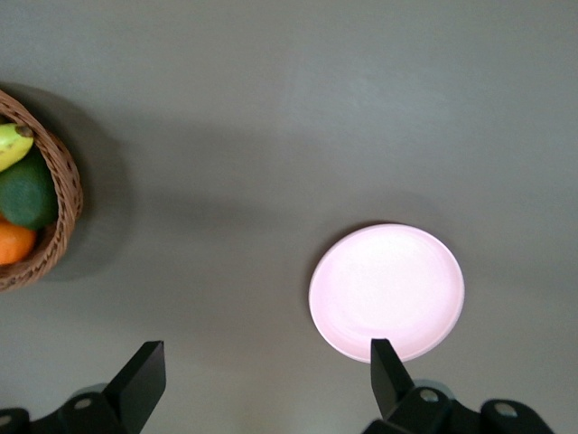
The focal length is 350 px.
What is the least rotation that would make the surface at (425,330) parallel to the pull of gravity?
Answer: About 65 degrees
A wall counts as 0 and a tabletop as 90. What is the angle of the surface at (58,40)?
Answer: About 90 degrees
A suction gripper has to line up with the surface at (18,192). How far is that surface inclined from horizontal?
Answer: About 13 degrees
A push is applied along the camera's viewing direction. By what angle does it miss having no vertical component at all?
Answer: About 74 degrees
